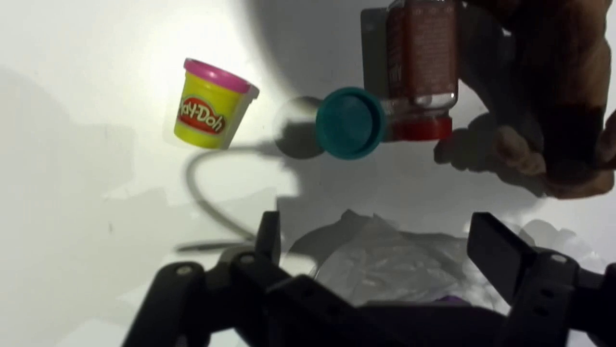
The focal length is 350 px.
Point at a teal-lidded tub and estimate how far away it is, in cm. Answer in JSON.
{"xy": [350, 122], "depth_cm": 25.4}
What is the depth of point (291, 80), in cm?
29.4
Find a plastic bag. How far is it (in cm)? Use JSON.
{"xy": [385, 260], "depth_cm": 30.1}
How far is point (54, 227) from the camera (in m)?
0.301
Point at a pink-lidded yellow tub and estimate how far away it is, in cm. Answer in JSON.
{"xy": [207, 108], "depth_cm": 25.2}
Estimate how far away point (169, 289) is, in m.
0.099
